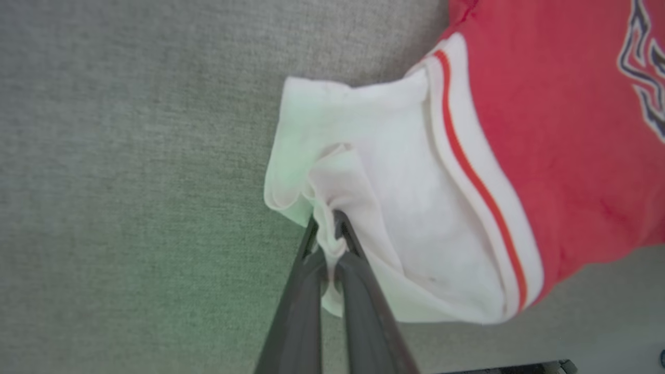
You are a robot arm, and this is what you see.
Can you tell how far point [93, 253] is from the camera in mm? Format: JSON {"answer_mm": 103}
How far does point [84, 195] lie from the point of view of this shot in mm? Format: JSON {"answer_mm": 96}
Depth reading at point [170, 39] in mm? Format: JSON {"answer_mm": 89}
